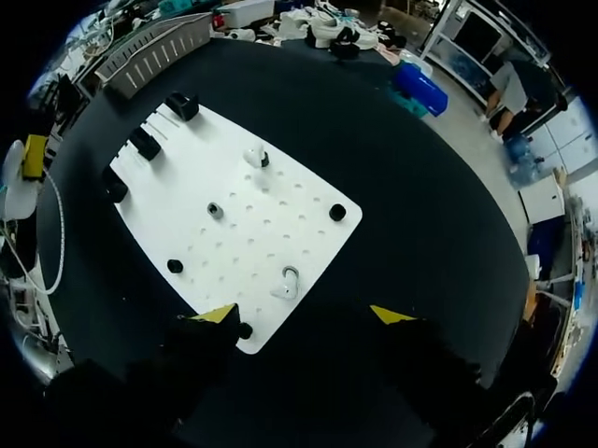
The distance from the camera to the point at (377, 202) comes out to 17.5 cm.
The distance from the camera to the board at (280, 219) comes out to 16.0 cm.
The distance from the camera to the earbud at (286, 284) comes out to 14.9 cm.
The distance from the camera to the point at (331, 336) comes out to 15.2 cm.
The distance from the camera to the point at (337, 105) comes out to 19.5 cm.
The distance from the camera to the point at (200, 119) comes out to 17.4 cm.
